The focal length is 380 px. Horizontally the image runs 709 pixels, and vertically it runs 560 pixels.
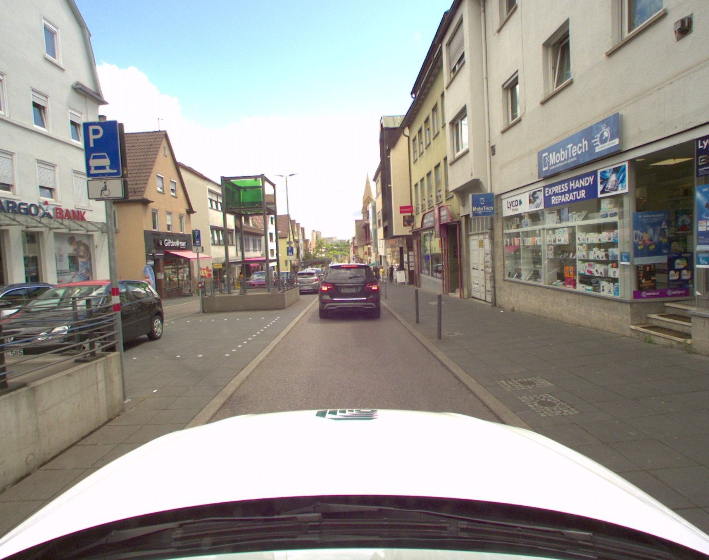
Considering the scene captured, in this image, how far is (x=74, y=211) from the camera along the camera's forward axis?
52.3 feet

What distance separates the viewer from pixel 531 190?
934 cm

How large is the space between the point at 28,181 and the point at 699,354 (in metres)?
20.3

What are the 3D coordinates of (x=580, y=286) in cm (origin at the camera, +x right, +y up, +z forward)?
(451, -12, 768)

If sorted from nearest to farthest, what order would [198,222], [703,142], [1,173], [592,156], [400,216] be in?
[703,142] → [592,156] → [1,173] → [400,216] → [198,222]

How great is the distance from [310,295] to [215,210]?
19.9 meters

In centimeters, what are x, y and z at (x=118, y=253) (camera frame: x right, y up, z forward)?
(-1468, 166, 2289)

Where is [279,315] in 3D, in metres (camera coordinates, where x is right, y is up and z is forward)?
(-2.51, -1.16, 12.58)

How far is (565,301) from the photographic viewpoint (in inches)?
321

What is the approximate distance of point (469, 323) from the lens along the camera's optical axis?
30.3 feet

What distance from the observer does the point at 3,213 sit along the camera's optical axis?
41.3 feet

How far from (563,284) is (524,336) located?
6.68 ft

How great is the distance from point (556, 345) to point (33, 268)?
61.3ft

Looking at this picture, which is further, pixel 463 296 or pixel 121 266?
pixel 121 266

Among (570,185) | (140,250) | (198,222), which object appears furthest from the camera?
(198,222)

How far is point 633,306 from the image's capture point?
639 cm

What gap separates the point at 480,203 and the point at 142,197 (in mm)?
20910

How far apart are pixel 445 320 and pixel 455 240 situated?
731 cm

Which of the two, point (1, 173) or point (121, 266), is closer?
point (1, 173)

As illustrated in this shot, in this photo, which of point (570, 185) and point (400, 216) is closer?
point (570, 185)

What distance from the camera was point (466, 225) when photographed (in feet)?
46.9

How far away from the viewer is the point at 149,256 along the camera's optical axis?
77.2ft

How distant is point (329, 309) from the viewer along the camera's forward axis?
11839 millimetres
